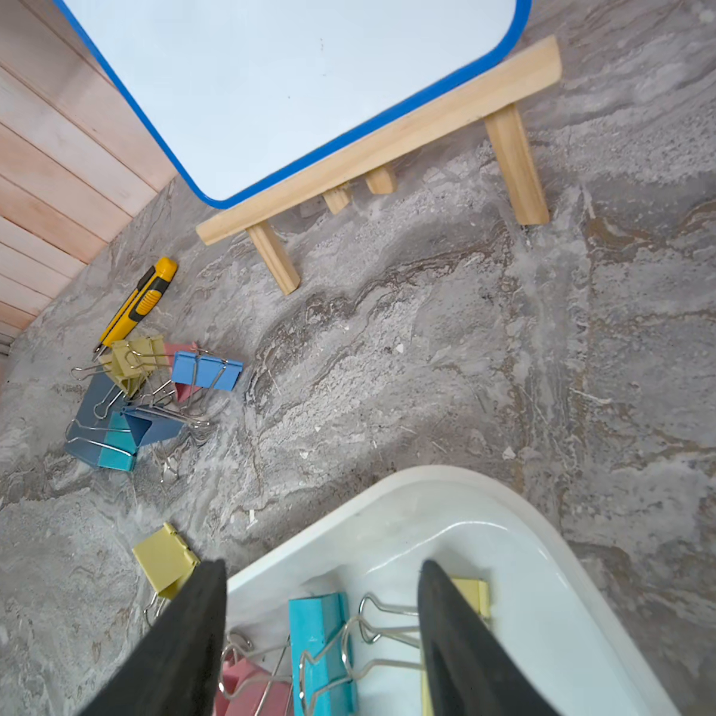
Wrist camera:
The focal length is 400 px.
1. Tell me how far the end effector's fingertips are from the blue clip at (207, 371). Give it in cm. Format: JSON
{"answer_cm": 25.7}
